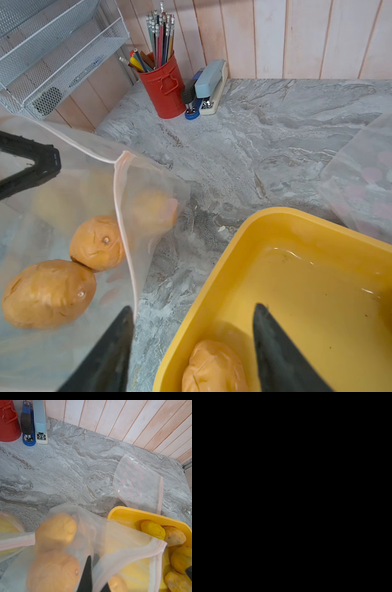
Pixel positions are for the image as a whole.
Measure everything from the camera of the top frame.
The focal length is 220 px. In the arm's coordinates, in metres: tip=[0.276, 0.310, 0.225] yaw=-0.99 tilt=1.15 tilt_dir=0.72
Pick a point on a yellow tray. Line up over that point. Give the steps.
Yellow tray: pixel (285, 217)
Where the gripper would land: (252, 356)
Error right in the picture: about 0.065 m
Error up in the picture: about 0.123 m
Picture right, in the arm's axes = (cos(yaw), sin(yaw)) = (cos(-0.99), sin(-0.99)) = (0.549, -0.836)
Picture up, in the arm's axes = (-sin(yaw), cos(yaw)) = (0.836, 0.549)
Move = error right * picture right + error up * picture up = 0.065 * (0.549, -0.836) + 0.123 * (0.836, 0.549) = (0.139, 0.013) m
New position = tip + move = (0.276, 0.310) + (0.139, 0.013) = (0.415, 0.323) m
Length of the move = sqrt(0.139^2 + 0.013^2) = 0.140 m
Lined up already (within 0.02 m)? 0.140 >= 0.02, so no
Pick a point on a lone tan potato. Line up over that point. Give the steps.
Lone tan potato: pixel (214, 366)
Where the gripper would land: (252, 356)
Error right in the picture: about -0.031 m
Error up in the picture: about -0.011 m
Picture right, in the arm's axes = (cos(yaw), sin(yaw)) = (cos(-0.99), sin(-0.99)) = (0.549, -0.836)
Picture up, in the arm's axes = (-sin(yaw), cos(yaw)) = (0.836, 0.549)
Move = error right * picture right + error up * picture up = -0.031 * (0.549, -0.836) + (-0.011) * (0.836, 0.549) = (-0.026, 0.020) m
New position = tip + move = (0.276, 0.310) + (-0.026, 0.020) = (0.250, 0.330) m
Length of the move = sqrt((-0.026)^2 + 0.020^2) = 0.033 m
Lined up already (within 0.02 m)? 0.033 >= 0.02, so no
